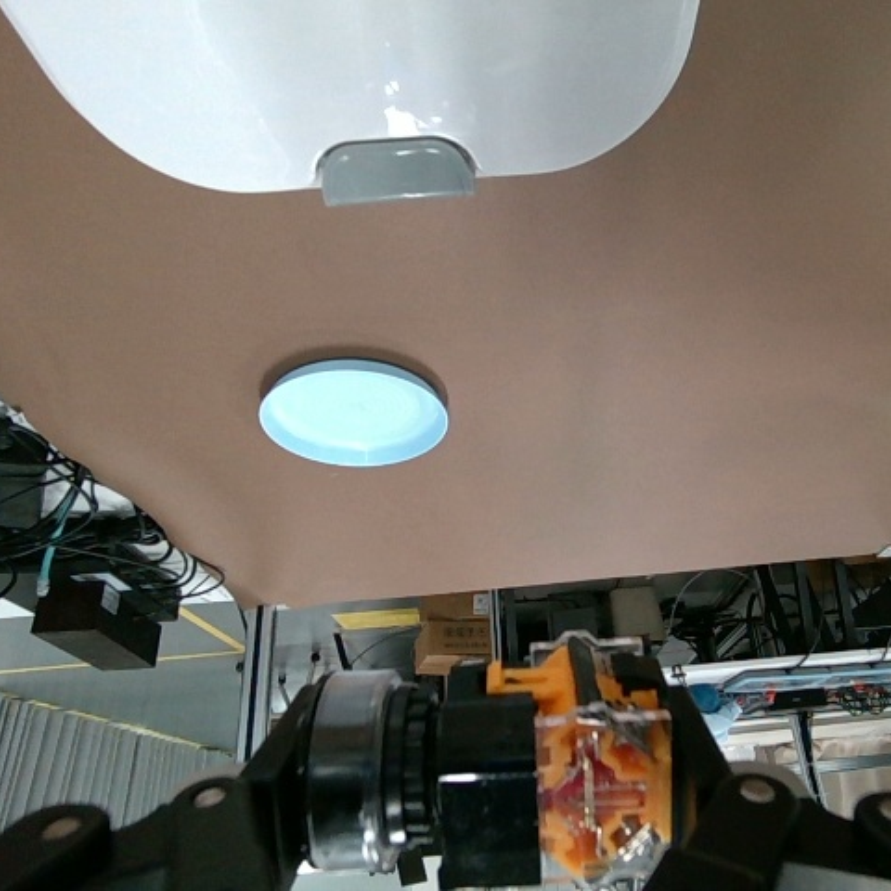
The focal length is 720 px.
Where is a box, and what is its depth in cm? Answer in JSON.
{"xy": [355, 84], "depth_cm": 26.2}
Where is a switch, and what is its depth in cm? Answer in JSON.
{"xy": [576, 769], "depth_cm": 12.6}
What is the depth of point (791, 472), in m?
0.951
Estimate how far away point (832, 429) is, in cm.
85.4
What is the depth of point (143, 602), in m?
1.071
